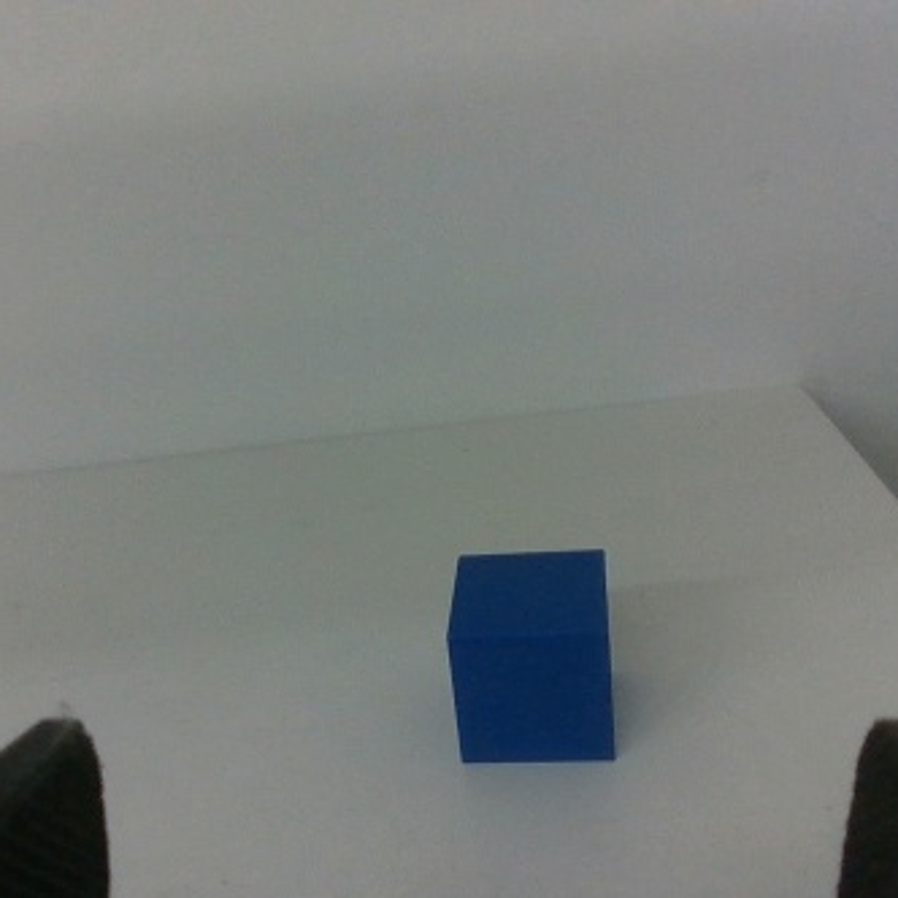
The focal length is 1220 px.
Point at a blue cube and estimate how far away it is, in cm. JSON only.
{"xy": [531, 653], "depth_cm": 36.9}
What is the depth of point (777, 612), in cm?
45.6
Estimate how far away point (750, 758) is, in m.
0.38
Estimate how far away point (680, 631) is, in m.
0.45
